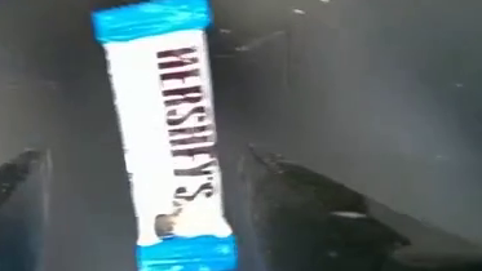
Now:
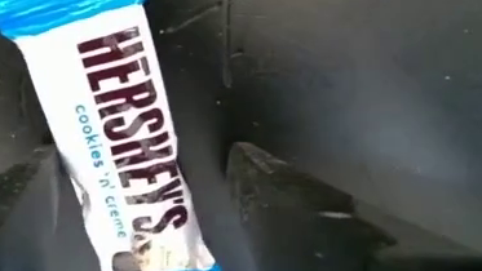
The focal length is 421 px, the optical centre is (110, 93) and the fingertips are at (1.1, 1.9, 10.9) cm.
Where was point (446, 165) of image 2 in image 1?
[453, 157]
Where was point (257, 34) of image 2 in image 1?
[309, 50]
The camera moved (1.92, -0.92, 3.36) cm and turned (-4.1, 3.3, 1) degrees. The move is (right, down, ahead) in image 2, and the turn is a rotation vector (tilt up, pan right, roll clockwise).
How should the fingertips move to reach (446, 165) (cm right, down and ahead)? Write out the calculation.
Same point in image 1: (453, 157)
Lens distortion: small
With the camera's turn undone = (453, 157) rotated by (4.1, -3.3, -1) degrees = (413, 119)
Disparity in y = 119 - 165 = -46 px
Pixels from centre = 119 - 93 = 26 px
Depth = (focal length * move down - pixels from centre * move ahead) / disparity = (421 * (-0.92) - 26 * 3.36) / (-46) = (-387.32 - 87.36) / (-46) = -474.68 / (-46) = 10.3 cm
Right of the camera = (x - centre x) * depth / focal length = (446 - 110) * 10.3 / 421 = 8.2 cm
Down from the camera = (y - centre y) * depth / focal length = (165 - 93) * 10.3 / 421 = 1.8 cm
Offset = (right, down, depth) - fingertips = (8.2, 1.8, 10.3) - (1.1, 1.9, 10.9) = (7.1, -0.1, -0.6) cm
If I closed now, would that point be between the fingertips? no
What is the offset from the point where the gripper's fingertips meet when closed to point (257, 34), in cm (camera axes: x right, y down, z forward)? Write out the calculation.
Same point in image 1: (309, 50)
Lens distortion: small
With the camera's turn undone = (309, 50) rotated by (4.1, -3.3, -1) degrees = (281, 18)
Disparity in x = 281 - 257 = 24 px
Pixels from centre = 281 - 110 = 171 px
Depth = (focal length * move right - pixels from centre * move ahead) / disparity = (421 * 1.92 - 171 * 3.36) / 24 = (808.32 - 574.56) / 24 = 233.76 / 24 = 9.7 cm
Right of the camera = (x - centre x) * depth / focal length = (257 - 110) * 9.7 / 421 = 3.4 cm
Down from the camera = (y - centre y) * depth / focal length = (34 - 93) * 9.7 / 421 = -1.4 cm
Offset = (right, down, depth) - fingertips = (3.4, -1.4, 9.7) - (1.1, 1.9, 10.9) = (2.3, -3.3, -1.2) cm
If I closed now, would that point be between the fingertips? no
